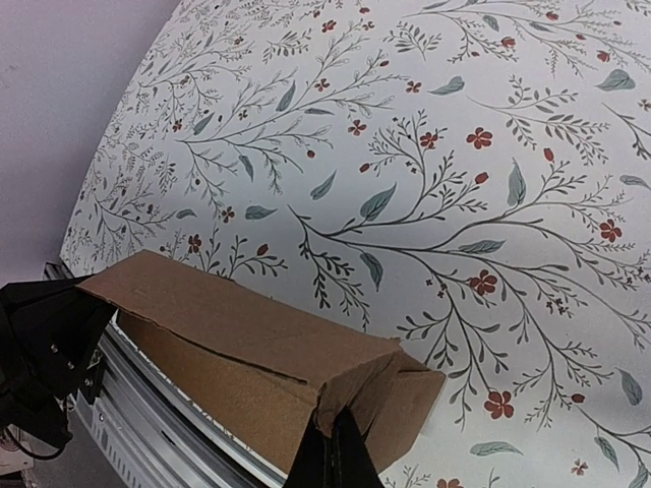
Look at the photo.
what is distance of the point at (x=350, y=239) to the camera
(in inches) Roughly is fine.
9 in.

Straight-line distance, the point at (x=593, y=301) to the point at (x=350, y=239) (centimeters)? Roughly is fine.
16 cm.

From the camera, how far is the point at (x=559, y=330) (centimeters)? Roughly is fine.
16 cm.

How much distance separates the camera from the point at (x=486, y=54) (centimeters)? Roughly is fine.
22 cm.

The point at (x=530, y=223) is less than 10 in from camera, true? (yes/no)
Yes.

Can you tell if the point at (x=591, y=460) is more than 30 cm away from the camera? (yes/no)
No.

